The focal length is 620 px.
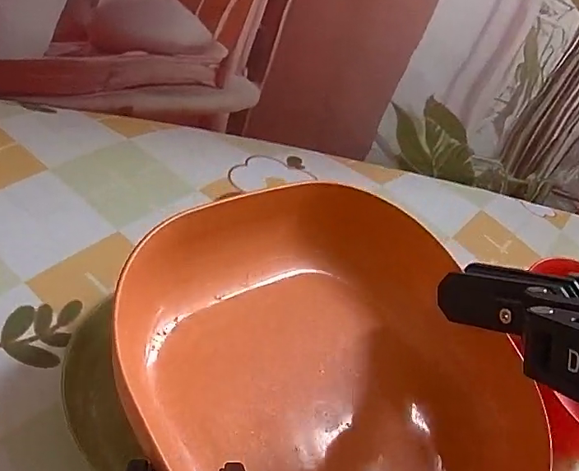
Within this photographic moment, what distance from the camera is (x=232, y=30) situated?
44.2 centimetres

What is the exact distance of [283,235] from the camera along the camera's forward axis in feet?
0.719

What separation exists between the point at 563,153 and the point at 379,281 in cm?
46.4

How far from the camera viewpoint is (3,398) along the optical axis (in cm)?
21.6

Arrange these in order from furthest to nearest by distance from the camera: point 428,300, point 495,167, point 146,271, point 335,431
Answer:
1. point 495,167
2. point 428,300
3. point 335,431
4. point 146,271

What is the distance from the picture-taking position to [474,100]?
0.537 meters

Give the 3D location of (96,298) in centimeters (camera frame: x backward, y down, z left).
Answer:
(-26.2, 2.7, 8.5)

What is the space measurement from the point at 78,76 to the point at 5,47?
0.192 ft

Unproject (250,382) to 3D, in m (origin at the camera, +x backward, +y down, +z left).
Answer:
(-0.191, 0.046, 0.012)

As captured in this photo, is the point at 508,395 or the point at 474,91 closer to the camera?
the point at 508,395

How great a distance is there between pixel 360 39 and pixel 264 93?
90 mm

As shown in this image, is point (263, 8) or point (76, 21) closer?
point (76, 21)

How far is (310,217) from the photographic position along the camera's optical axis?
22.3 centimetres

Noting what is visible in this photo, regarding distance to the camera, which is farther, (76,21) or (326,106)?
(326,106)

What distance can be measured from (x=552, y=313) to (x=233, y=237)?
104mm

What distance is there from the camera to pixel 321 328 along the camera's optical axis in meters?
0.217

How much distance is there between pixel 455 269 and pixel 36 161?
218mm

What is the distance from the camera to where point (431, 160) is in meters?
0.569

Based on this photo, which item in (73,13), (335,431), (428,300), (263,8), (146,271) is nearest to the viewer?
(146,271)

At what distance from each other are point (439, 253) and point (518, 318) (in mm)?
41

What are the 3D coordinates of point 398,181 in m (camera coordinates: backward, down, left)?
(-0.412, -0.037, -0.074)

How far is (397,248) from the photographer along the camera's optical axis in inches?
9.05

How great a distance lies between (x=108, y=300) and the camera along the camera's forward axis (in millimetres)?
263
